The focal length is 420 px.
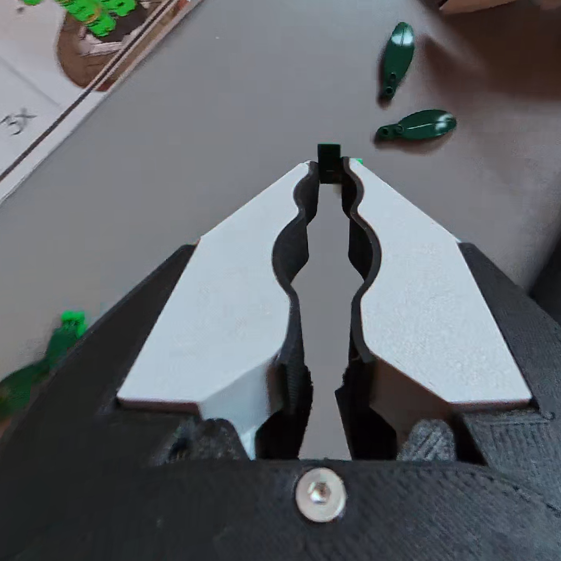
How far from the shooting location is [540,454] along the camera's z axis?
58mm

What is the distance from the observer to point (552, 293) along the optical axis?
0.691 feet

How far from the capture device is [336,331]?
8.76 inches

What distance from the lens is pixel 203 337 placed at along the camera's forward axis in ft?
0.262

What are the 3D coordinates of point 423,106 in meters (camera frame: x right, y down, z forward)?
(0.082, -0.098, 0.214)

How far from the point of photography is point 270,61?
20.9 cm

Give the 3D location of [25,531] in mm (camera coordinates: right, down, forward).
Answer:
(-30, 29, 62)

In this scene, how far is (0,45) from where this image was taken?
20.3cm

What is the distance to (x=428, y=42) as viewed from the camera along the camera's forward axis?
0.691 ft

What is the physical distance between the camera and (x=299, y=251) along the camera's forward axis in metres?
0.107

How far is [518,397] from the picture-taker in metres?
0.065
